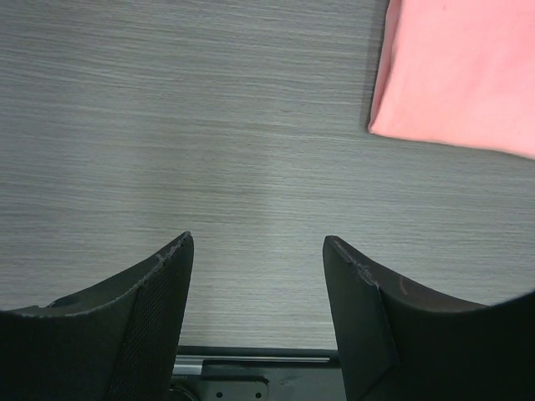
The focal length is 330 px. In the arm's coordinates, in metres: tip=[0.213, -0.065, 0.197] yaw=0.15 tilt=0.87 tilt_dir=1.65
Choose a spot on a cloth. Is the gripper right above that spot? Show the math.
Cloth: pixel (456, 83)
Going straight down, the gripper lands at: (246, 217)
Gap right in the image ≈ 0.220 m
Gap up in the image ≈ 0.141 m
Image right, in the arm's axes = (cos(yaw), sin(yaw)) = (cos(0.15), sin(0.15)) = (0.989, 0.149)
Image up, in the arm's axes = (-sin(yaw), cos(yaw)) = (-0.149, 0.989)
Move = gap right · image right + gap up · image up = 0.220 · (0.989, 0.149) + 0.141 · (-0.149, 0.989) = (0.197, 0.172) m
New position = tip + move = (0.213, -0.065) + (0.197, 0.172) = (0.410, 0.107) m
Distance to move = √(0.197² + 0.172²) = 0.262 m
Lined up (within 0.02 m)? 0.262 ≥ 0.02, so no
